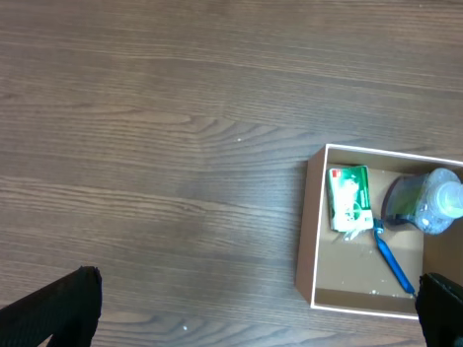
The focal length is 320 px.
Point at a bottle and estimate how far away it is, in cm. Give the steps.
Position in the image: (429, 199)
Edges: (446, 170), (446, 228)
Apparent span = 228 - 170 = 58 px
Real span ≈ 6.8 cm
Depth = focal length * real span / apparent span = 320 * 6.8 / 58 = 37.5 cm
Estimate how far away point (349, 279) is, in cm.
45.4
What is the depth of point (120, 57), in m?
0.48
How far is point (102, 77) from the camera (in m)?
0.47
